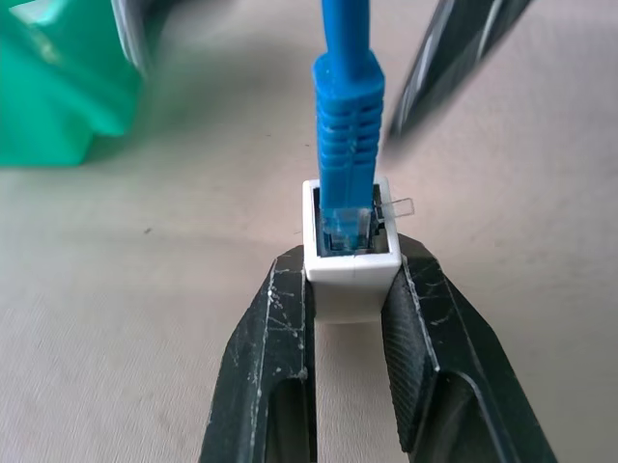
Question: the white coupler further than 5 centimeters from cam
Return JSON.
Answer: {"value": true}

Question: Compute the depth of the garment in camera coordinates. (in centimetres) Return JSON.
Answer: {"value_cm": null}

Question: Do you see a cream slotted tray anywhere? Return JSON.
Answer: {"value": false}

